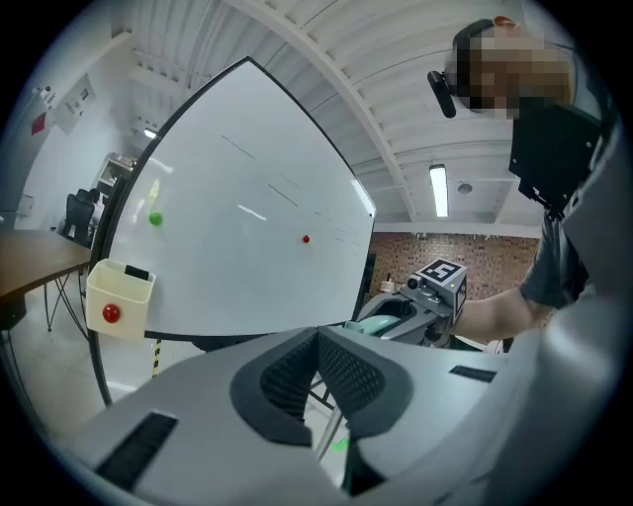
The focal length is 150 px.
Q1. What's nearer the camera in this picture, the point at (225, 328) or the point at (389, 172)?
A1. The point at (225, 328), it seems.

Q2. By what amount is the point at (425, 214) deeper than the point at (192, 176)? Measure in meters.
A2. Around 2.83 meters deeper.

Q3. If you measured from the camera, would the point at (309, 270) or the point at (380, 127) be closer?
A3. The point at (309, 270) is closer to the camera.

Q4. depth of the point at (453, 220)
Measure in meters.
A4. About 2.66 meters from the camera.

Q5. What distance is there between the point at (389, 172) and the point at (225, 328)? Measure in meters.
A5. They're about 3.03 meters apart.

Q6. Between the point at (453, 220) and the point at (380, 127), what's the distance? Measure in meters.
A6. It comes to 2.68 meters.

